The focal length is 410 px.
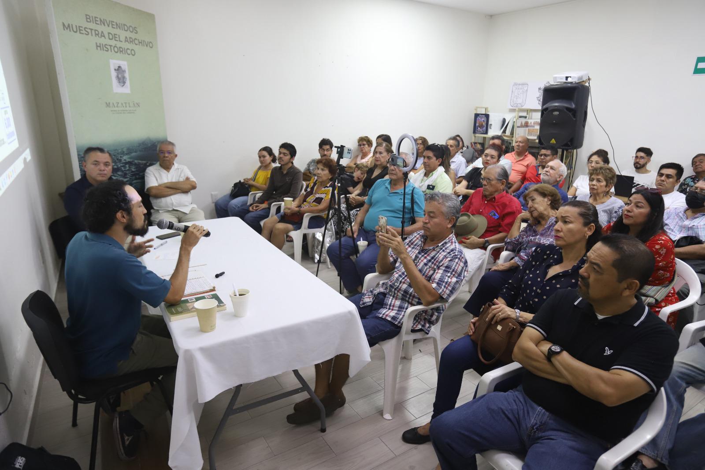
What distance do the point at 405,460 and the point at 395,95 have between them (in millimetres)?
5449

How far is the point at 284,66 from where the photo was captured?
5.28 metres

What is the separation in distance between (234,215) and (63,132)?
184 centimetres

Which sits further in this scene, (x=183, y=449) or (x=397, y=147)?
(x=397, y=147)

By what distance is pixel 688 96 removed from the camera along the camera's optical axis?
4820 mm

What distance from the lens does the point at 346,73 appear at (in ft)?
18.9

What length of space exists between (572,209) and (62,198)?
4432 mm

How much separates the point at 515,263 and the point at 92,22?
3.90m

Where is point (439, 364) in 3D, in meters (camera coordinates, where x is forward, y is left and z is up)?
(1.83, -0.39, -0.57)

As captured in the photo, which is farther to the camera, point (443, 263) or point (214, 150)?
point (214, 150)

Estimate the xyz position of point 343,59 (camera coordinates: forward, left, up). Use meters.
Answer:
(5.66, 0.13, 2.41)

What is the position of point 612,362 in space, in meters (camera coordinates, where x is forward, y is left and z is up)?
(1.32, -0.83, -0.41)

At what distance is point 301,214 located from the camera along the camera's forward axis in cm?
403

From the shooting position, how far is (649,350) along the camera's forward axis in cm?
125

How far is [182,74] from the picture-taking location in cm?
466

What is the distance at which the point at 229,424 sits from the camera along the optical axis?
6.65ft

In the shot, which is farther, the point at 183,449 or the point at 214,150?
the point at 214,150

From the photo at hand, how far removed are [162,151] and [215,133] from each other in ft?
3.75

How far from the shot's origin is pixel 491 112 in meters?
7.07

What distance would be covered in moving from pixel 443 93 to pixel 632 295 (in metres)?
6.03

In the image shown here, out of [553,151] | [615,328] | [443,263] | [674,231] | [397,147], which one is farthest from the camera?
[553,151]

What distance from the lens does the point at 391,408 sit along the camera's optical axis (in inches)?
81.6

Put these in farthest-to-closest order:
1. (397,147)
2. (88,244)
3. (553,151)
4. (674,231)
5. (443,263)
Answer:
(553,151) > (674,231) > (397,147) > (443,263) > (88,244)
